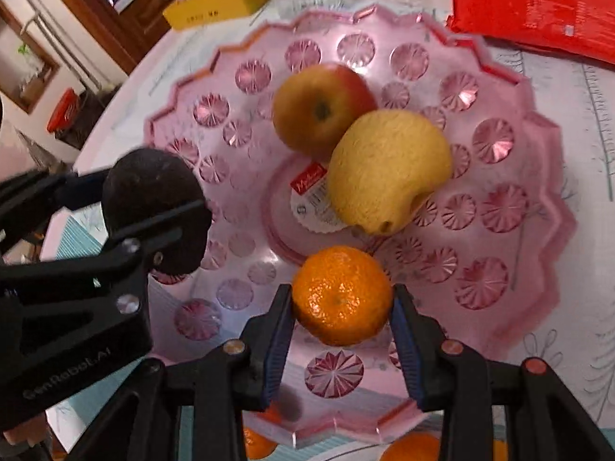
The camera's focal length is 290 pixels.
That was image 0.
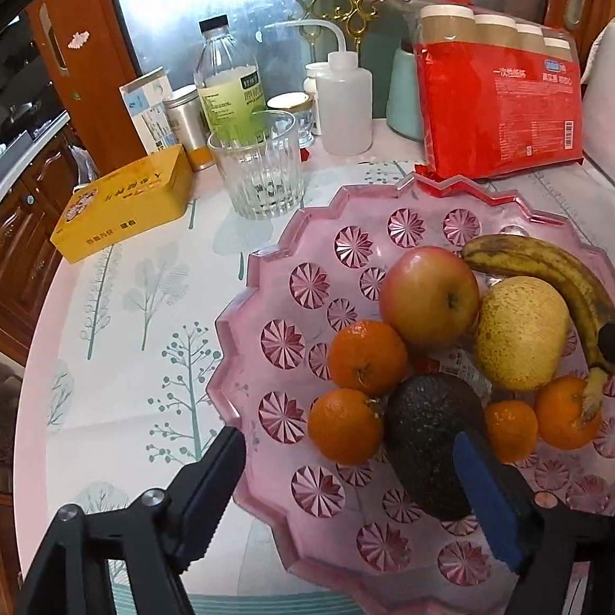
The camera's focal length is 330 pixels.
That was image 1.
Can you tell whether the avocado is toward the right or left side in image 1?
right
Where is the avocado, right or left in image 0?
left
